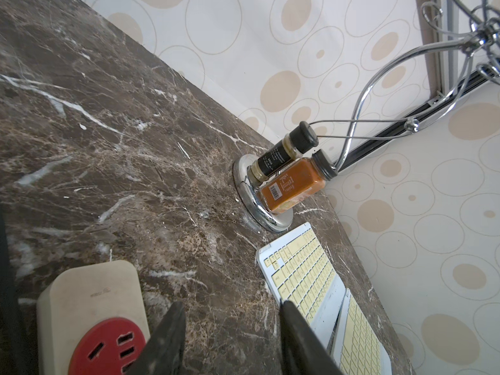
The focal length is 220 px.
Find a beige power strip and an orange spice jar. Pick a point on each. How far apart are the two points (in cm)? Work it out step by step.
Beige power strip: pixel (93, 293), depth: about 11.9 cm
Orange spice jar: pixel (304, 177), depth: about 29.8 cm
Difference in the image plane: about 19.2 cm
Depth difference = 29.8 - 11.9 = 17.9 cm
Straight-line distance = sqrt(difference in the image plane^2 + depth difference^2) = sqrt(19.2^2 + 17.9^2) = 26.2 cm
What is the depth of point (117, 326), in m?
0.118
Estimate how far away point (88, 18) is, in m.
0.286
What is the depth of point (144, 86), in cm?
30.1
